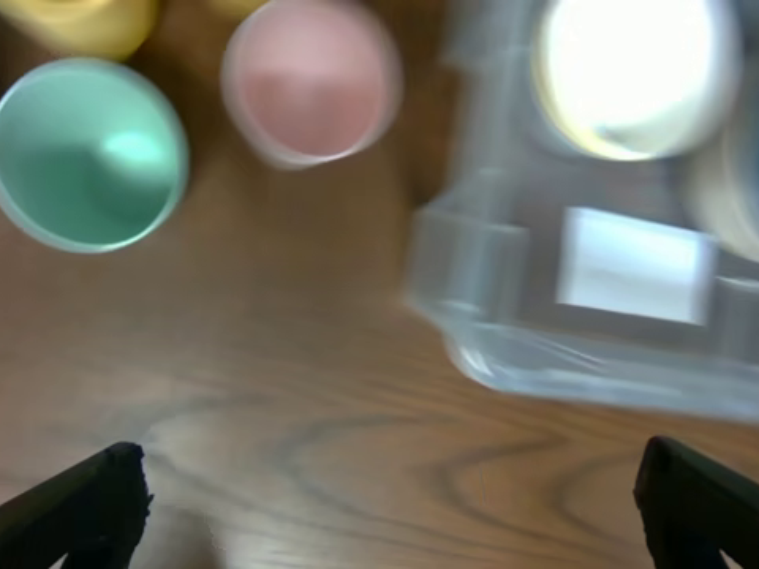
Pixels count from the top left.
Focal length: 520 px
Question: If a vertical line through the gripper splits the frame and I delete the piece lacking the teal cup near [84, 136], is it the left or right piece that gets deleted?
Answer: right

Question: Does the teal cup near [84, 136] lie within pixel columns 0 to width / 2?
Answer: yes

